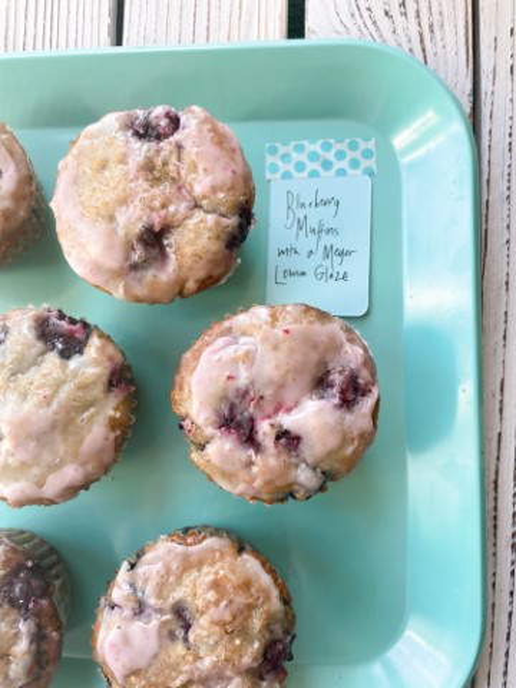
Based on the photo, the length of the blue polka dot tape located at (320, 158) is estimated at four centimetres.
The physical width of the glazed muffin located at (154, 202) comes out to seven centimetres.
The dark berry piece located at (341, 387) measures two centimetres across.
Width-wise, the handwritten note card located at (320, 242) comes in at four centimetres.
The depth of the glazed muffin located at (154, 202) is forty-three centimetres.
